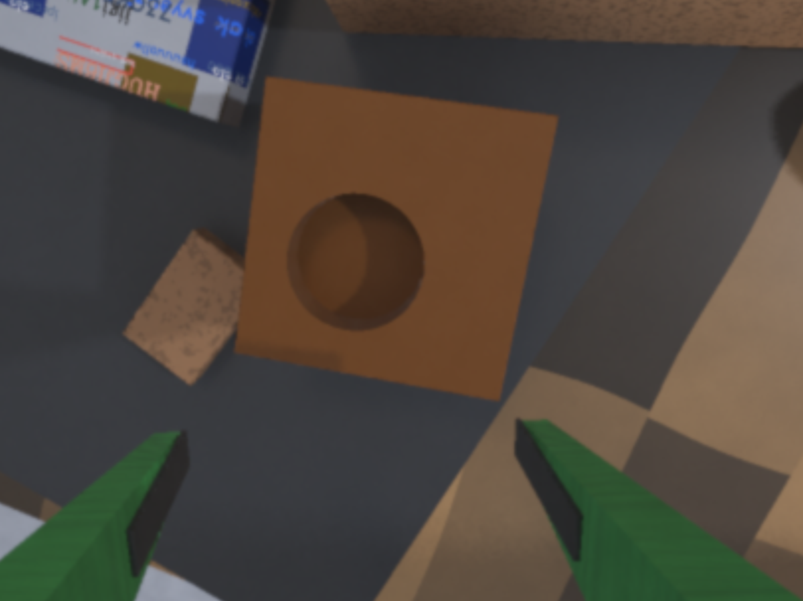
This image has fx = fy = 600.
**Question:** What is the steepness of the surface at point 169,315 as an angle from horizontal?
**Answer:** 0°

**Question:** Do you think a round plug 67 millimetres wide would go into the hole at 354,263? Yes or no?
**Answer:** No

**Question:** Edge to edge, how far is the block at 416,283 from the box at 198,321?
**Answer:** 7 millimetres

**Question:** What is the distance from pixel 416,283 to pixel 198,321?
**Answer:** 97 millimetres

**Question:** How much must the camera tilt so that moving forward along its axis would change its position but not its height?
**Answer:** 78°

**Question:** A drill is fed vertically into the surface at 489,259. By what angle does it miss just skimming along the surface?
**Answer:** 90°

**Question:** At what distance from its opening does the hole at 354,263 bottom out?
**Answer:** 15 millimetres

